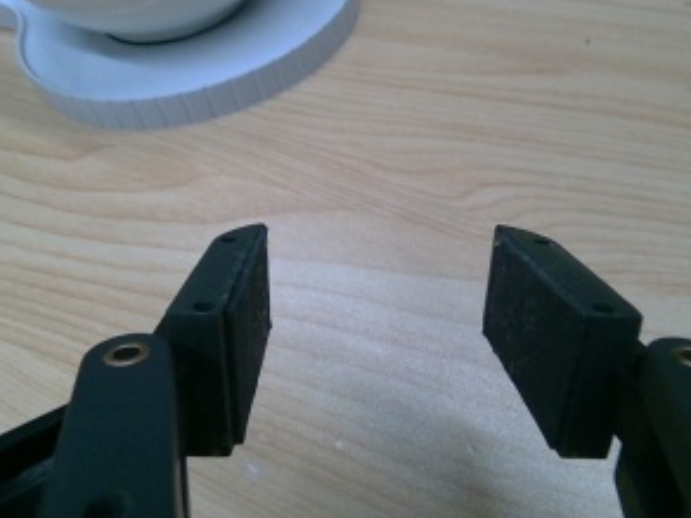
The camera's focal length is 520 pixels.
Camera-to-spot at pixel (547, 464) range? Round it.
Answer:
Maybe 12 cm.
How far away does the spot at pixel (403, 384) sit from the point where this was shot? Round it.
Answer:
It's 14 cm away.
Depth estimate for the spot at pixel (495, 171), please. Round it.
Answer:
It's 18 cm away.
